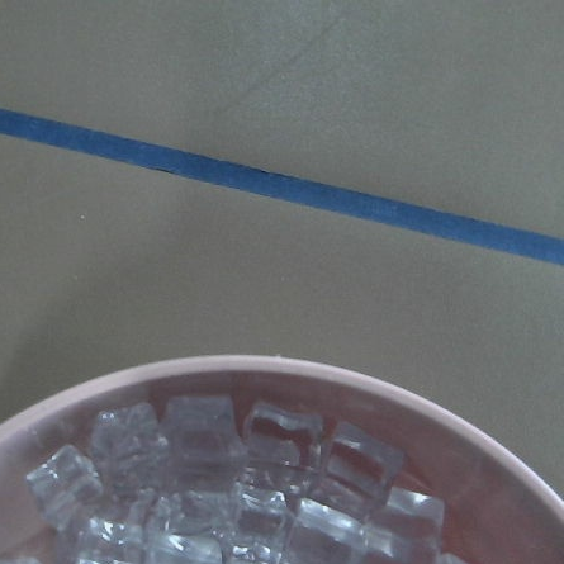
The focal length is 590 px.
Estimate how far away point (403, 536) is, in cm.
18.5
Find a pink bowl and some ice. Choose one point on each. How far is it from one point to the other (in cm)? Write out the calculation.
Pink bowl: pixel (507, 525), depth ≈ 16.0 cm
Ice: pixel (65, 482), depth ≈ 18.2 cm
Gap across the image ≈ 12.7 cm
Depth gap = 18.2 - 16.0 = 2.2 cm
Total distance = sqrt(gap across the image^2 + depth gap^2) = sqrt(12.7^2 + 2.2^2) = 12.9 cm
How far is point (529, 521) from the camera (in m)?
0.148
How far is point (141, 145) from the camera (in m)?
0.239
